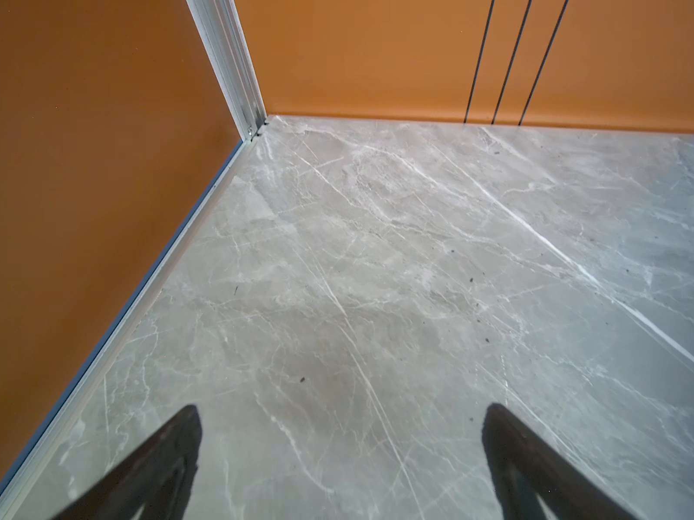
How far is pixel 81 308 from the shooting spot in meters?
0.280

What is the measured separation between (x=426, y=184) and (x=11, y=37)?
0.367 m

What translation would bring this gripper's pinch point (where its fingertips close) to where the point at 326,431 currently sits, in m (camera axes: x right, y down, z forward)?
(-0.013, 0.063, 0.111)

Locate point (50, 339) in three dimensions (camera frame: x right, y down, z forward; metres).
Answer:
(-0.262, 0.066, 0.258)

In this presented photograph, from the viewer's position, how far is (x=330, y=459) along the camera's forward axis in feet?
0.648

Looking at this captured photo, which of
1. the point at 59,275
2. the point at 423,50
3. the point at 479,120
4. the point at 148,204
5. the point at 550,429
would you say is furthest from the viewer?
the point at 479,120

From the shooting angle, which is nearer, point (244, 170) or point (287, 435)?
point (287, 435)

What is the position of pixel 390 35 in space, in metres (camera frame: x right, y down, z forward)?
(0.055, -0.268, 0.367)

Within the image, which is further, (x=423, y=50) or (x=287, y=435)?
(x=423, y=50)

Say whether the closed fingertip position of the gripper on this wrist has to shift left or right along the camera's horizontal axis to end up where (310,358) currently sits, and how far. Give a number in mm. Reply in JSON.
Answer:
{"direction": "left", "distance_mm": 28}

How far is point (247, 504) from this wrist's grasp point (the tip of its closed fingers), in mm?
148

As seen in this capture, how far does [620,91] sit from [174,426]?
1.722 feet

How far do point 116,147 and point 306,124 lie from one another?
9.30 inches

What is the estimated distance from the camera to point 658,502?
16.9 centimetres

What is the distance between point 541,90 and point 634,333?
11.82 inches

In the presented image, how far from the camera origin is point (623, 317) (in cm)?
22.9

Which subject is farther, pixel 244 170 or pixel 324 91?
pixel 324 91

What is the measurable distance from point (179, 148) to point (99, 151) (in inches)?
3.98

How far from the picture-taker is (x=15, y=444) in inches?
9.47

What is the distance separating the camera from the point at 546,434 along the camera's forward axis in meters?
0.193

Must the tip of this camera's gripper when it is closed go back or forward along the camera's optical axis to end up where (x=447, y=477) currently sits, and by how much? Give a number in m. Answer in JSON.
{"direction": "forward", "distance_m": 0.090}

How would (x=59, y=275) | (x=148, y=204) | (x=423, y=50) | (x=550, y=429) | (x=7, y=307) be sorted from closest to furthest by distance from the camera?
(x=550, y=429), (x=7, y=307), (x=59, y=275), (x=148, y=204), (x=423, y=50)

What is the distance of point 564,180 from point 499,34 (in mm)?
180

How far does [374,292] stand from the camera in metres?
0.264

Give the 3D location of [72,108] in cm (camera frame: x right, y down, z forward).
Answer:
(-24.1, -12.4, 25.3)

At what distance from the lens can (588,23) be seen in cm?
31.5

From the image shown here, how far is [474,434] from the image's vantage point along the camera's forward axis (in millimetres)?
197
